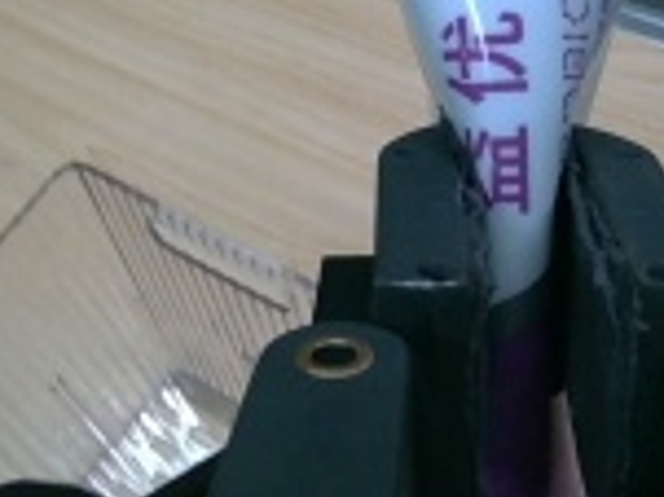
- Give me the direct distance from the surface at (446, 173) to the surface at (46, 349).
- 243 millimetres
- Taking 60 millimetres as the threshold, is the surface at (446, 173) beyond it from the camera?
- yep
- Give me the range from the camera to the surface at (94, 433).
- 350 millimetres
